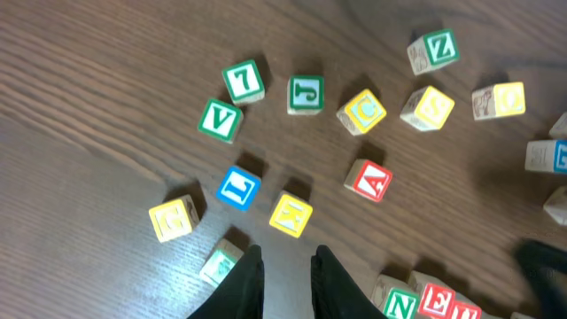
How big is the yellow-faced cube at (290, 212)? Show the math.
True span ≈ 3.1 cm
Opposite edges: (282, 230), (298, 198)
Span in pixels = √((298 − 282)² + (230 − 198)²) = 36 px
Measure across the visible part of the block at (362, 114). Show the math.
True span ≈ 3.1 cm
Opposite edges: (350, 100), (373, 127)
Span in pixels = √((373 − 350)² + (127 − 100)²) = 35 px
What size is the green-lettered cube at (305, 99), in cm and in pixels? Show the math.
True span ≈ 3.4 cm
Opposite edges: (305, 75), (305, 114)
Span in pixels = 114 − 75 = 39 px
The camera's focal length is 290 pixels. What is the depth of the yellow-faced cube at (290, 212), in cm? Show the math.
Depth = focal length × true span / span in pixels = 290 × 3.1 / 36 = 25.0 cm
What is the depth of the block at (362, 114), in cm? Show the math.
Depth = focal length × true span / span in pixels = 290 × 3.1 / 35 = 25.7 cm
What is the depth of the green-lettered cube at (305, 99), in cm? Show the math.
Depth = focal length × true span / span in pixels = 290 × 3.4 / 39 = 25.3 cm
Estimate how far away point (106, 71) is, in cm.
27.1
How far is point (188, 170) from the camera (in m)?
0.277
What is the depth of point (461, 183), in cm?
29.8
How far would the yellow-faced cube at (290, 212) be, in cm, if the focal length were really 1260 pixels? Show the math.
Depth = focal length × true span / span in pixels = 1260 × 3.1 / 36 = 108.5 cm
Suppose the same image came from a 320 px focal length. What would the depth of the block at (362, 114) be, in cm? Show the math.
Depth = focal length × true span / span in pixels = 320 × 3.1 / 35 = 28.3 cm
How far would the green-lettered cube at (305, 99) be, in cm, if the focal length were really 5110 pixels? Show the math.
Depth = focal length × true span / span in pixels = 5110 × 3.4 / 39 = 445.5 cm
